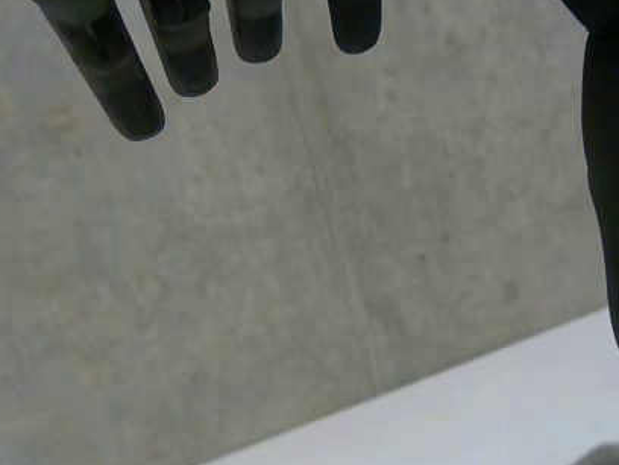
Camera distance of the surface at (417, 0)? No need to be exact. Answer in a sentence.
Answer:
It's 72cm away.
At what distance from the camera does the surface at (169, 447) appear? No need to be exact. Tell me briefly.
Answer:
69cm, roughly.
Depth of the surface at (326, 167) from the viewer? No need to be exact. Answer in a sentence.
Answer:
That's 71cm.
Check whether the distance from the camera to the surface at (50, 353) is below 40cm.
Answer:
No
How much distance lies between the surface at (170, 211) and the surface at (55, 142), point to point? No need to be exact. Tell me briefly.
Answer:
Straight line: 13cm.
For this image, determine the depth of the surface at (425, 227). No need to be exact. Tell me briefly.
Answer:
74cm, roughly.
